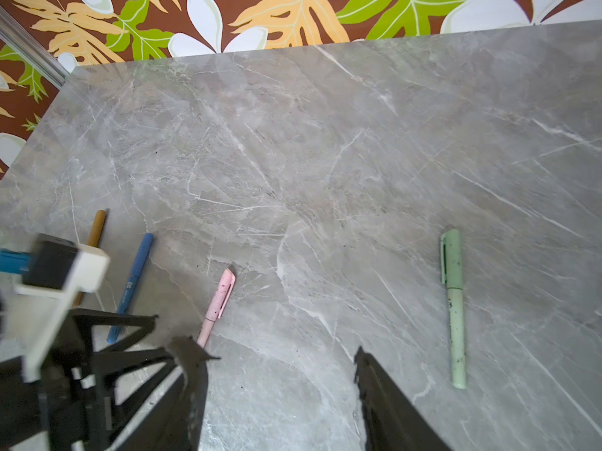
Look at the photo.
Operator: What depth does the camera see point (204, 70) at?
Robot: approx. 47.8 centimetres
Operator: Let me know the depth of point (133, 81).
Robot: approx. 51.2 centimetres
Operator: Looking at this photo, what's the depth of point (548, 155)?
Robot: approx. 30.1 centimetres
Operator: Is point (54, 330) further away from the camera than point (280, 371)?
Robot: nope
